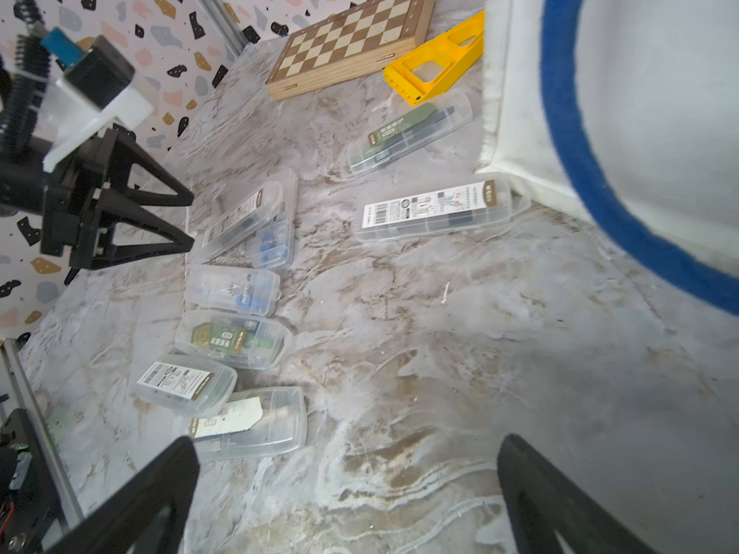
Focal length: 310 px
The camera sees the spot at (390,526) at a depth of 18.9 centimetres.
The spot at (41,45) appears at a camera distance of 17.6 centimetres.
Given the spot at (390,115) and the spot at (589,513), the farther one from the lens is the spot at (390,115).
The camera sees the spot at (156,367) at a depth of 29.8 centimetres.
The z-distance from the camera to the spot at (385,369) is 23.2 centimetres.
